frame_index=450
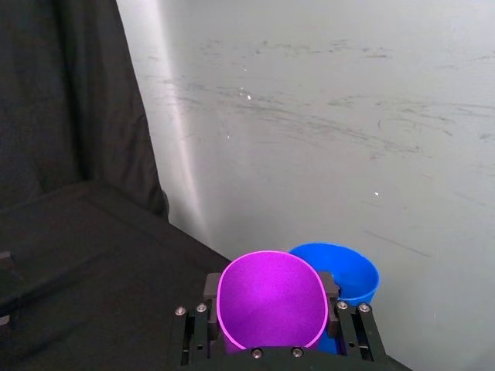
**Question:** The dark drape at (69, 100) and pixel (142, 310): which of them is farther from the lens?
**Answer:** dark drape at (69, 100)

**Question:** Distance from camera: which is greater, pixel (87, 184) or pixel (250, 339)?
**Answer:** pixel (87, 184)

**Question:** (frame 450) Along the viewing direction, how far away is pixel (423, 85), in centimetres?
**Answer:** 44.3

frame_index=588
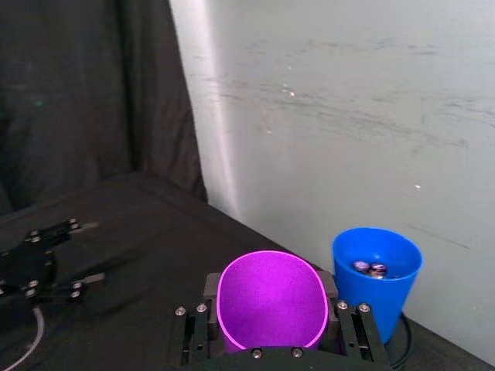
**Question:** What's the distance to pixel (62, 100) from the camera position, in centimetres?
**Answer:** 68.6

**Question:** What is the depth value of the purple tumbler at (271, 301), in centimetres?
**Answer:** 16.9

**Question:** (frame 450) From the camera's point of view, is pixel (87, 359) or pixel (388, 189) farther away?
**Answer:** pixel (388, 189)

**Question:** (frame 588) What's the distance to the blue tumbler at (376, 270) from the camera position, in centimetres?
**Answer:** 25.1

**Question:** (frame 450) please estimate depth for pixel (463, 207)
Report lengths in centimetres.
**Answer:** 46.6

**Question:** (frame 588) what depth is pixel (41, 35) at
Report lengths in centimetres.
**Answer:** 62.7

